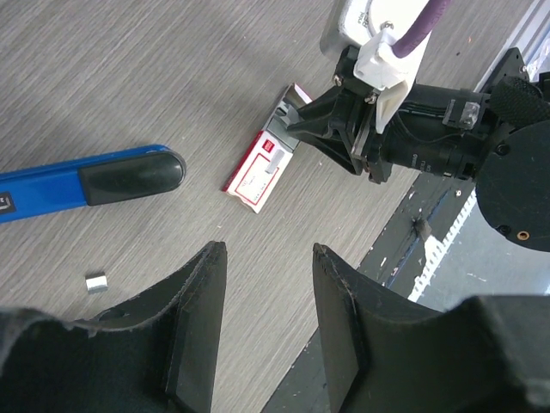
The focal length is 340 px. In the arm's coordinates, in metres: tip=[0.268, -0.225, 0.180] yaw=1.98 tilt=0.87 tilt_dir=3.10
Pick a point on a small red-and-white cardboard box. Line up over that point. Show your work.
Small red-and-white cardboard box: pixel (256, 175)
Where the gripper would land: (181, 209)
Offset right in the picture ≈ 0.066 m
Offset up in the picture ≈ 0.029 m
Picture right, in the arm's axes = (cos(yaw), sin(yaw)) = (cos(1.98), sin(1.98)) = (-0.398, 0.917)
Picture up, in the arm's axes = (-sin(yaw), cos(yaw)) = (-0.917, -0.398)
Move = offset right × picture right + offset up × picture up = 0.066 × (-0.398, 0.917) + 0.029 × (-0.917, -0.398) = (-0.053, 0.049) m
New position = tip + move = (0.268, -0.225) + (-0.053, 0.049) = (0.215, -0.176) m
Distance to move = √((-0.053)² + 0.049²) = 0.072 m
Lined up already (within 0.02 m)? 0.072 ≥ 0.02, so no
